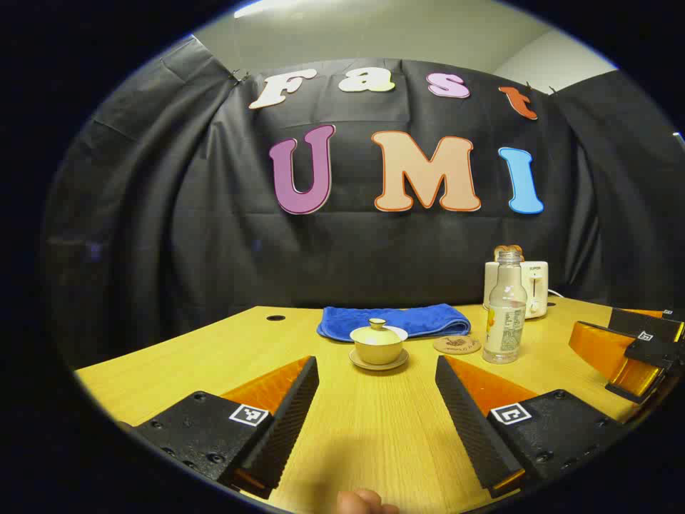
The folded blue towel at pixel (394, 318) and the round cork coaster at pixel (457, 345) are 15.1 centimetres apart.
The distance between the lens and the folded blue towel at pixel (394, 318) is 45.2 centimetres.
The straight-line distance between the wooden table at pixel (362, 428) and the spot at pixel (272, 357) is 22.4 centimetres.
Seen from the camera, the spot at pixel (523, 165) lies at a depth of 58.7 centimetres.
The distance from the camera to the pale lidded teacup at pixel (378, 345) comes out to 27.1 centimetres.
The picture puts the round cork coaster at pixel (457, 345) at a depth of 33.2 centimetres.
